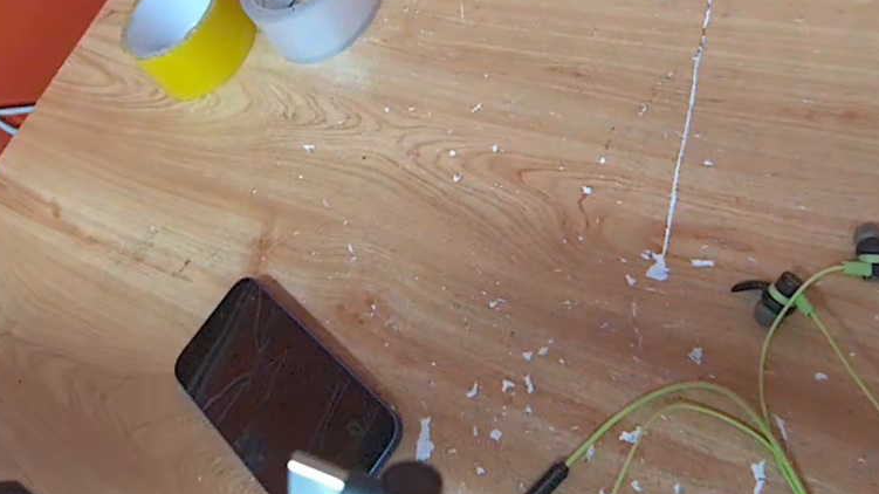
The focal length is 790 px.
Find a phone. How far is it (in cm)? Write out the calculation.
Pixel: (285, 399)
Opposite edges: (233, 449), (332, 351)
Apparent size = sqrt((332 - 233)^2 + (449 - 351)^2) = 139 px
Actual size: about 7.2 cm
Distance from the camera = focal length * actual size / apparent size = 790 * 7.2 / 139 = 40.9 cm
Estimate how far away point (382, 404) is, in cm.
40.4
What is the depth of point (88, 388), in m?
0.506
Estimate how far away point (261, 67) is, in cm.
59.9
